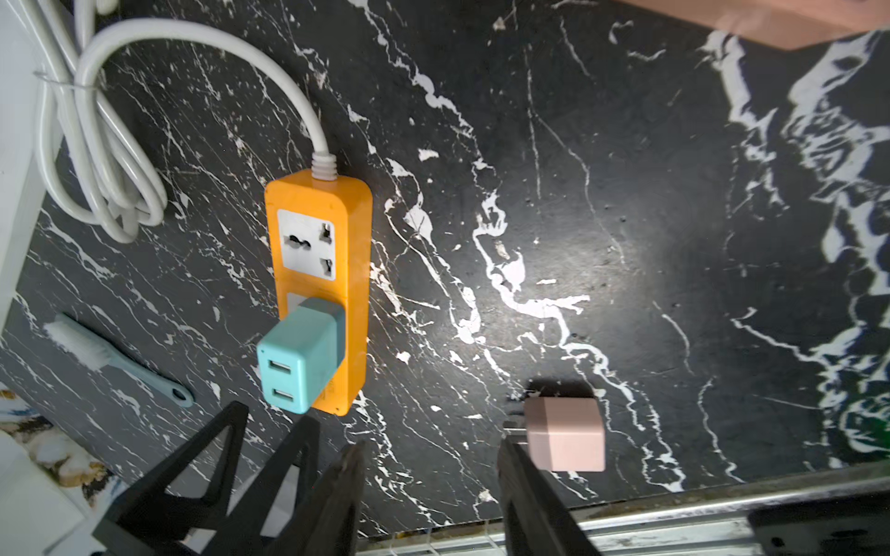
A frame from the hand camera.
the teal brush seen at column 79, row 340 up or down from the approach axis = down
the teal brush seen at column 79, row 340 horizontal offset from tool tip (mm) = left by 362
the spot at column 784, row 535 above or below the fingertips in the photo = below
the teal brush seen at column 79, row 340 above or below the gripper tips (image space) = above
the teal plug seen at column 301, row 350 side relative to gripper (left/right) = left
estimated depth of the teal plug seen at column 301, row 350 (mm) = 149
